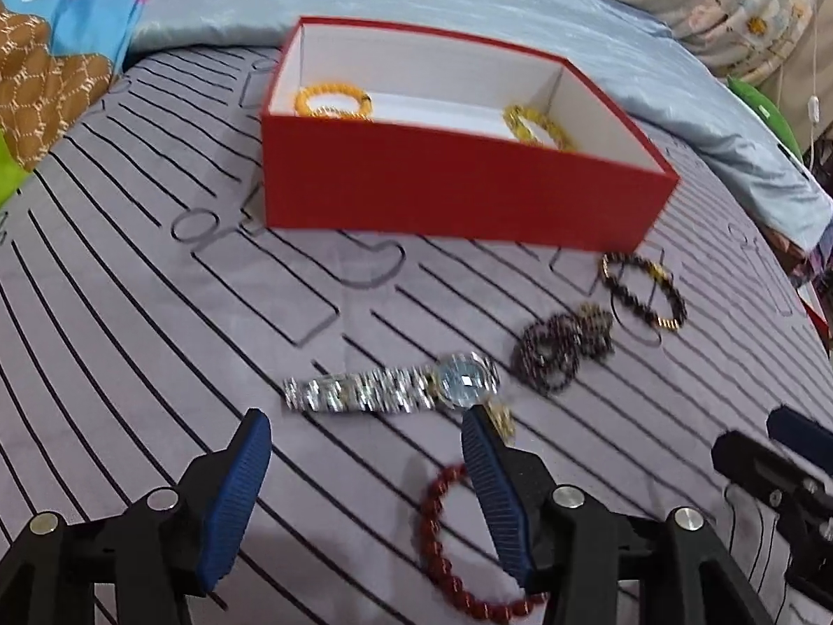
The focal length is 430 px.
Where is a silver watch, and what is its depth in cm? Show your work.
Location: (461, 379)
Endpoints: (288, 408), (498, 376)
Size in pixels = sqrt((498 - 288)^2 + (408 - 376)^2) = 212 px
Actual size ≈ 8.6 cm
Depth = focal length * actual size / size in pixels = 430 * 8.6 / 212 = 17.4 cm
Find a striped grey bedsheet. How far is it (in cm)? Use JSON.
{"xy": [127, 304], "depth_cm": 17.9}
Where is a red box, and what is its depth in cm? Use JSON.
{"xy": [434, 164], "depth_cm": 18.7}
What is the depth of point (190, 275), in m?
0.193
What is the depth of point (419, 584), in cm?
12.4
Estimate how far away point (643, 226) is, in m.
0.216
